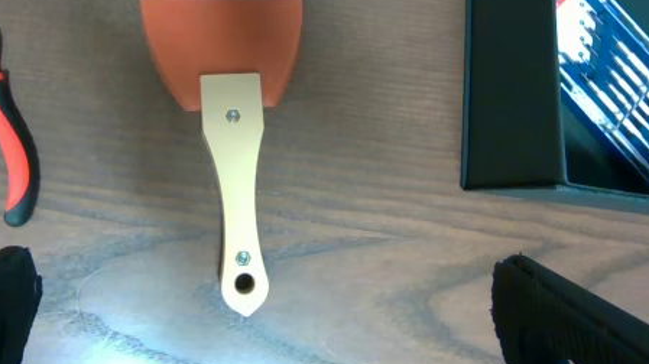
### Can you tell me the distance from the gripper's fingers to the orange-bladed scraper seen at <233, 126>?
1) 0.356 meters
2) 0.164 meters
2

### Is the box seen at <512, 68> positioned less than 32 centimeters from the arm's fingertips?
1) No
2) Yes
2

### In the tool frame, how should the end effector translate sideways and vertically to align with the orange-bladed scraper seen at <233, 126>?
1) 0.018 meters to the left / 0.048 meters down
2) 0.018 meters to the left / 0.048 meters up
1

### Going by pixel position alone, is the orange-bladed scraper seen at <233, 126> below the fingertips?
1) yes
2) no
2

